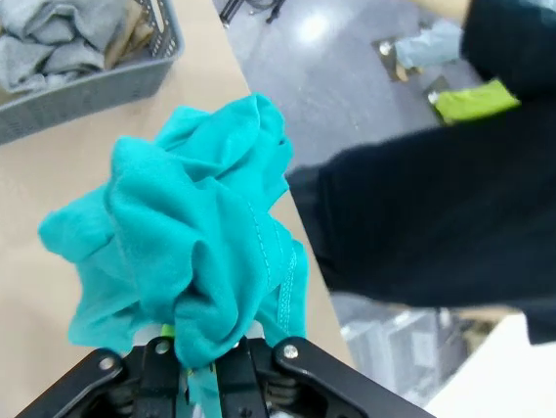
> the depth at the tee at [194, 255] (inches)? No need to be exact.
4in.
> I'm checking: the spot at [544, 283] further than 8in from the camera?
Yes.
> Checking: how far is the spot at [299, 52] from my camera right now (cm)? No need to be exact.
167cm.
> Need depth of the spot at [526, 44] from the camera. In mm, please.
301mm.
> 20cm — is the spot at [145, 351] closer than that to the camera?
Yes.
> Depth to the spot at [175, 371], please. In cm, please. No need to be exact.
9cm.
